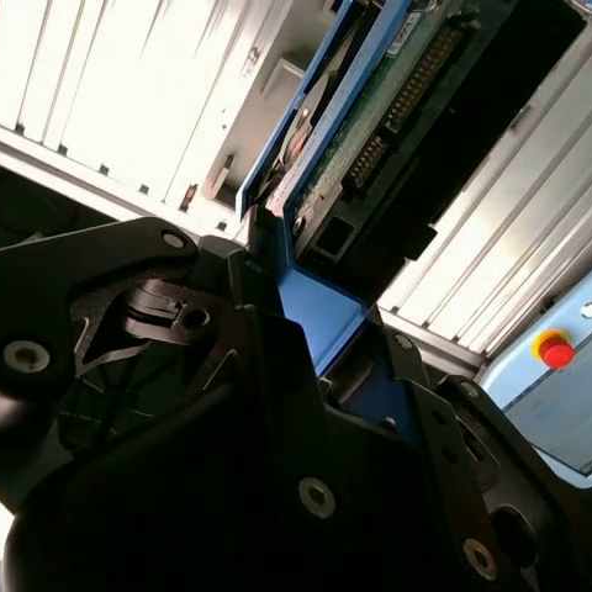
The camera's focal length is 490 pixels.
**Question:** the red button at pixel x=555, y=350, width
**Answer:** 3.0 cm

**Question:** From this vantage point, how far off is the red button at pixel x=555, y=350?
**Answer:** 46.3 cm

